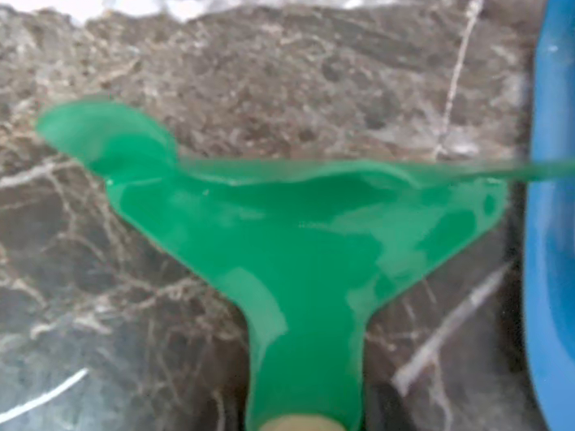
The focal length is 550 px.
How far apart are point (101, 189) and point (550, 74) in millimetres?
85

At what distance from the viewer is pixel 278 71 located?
9.9cm

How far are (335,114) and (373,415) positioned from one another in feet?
0.156

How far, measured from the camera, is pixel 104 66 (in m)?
0.098

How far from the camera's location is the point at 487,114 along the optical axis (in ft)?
0.334

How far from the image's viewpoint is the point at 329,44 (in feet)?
0.326

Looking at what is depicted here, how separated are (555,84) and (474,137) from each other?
17mm

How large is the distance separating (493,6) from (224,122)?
5.5 centimetres

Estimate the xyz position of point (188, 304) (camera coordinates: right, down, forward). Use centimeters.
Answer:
(-1.8, 1.4, 10.4)

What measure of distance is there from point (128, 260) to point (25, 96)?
34 mm

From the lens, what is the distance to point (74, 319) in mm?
103

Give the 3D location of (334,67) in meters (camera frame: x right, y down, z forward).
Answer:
(0.009, -0.026, 0.100)

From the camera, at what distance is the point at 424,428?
10.8cm

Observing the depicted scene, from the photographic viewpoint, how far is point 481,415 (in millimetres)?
108

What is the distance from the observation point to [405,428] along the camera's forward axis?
0.293 feet

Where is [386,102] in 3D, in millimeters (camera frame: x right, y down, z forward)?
(19, -20, 101)

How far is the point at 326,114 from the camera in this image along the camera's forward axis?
101 mm

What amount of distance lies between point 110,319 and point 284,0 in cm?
6.3
